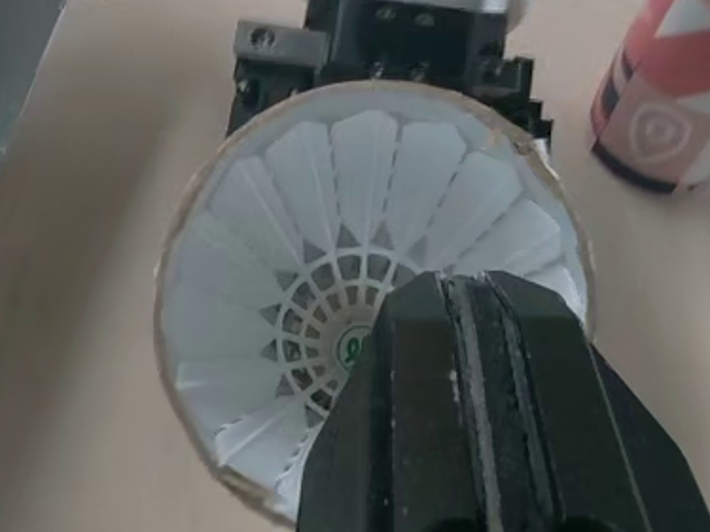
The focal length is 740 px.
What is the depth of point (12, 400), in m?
0.226
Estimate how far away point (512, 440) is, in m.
0.062
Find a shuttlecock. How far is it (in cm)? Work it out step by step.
Pixel: (343, 211)
Endpoints: (168, 397), (521, 142)
Size in pixels = √((521 - 168)² + (397 - 142)²) = 435 px
Real size ≈ 7.5 cm
Distance = focal length · real size / size in pixels = 740 · 7.5 / 435 = 12.8 cm
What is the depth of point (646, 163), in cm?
30.2
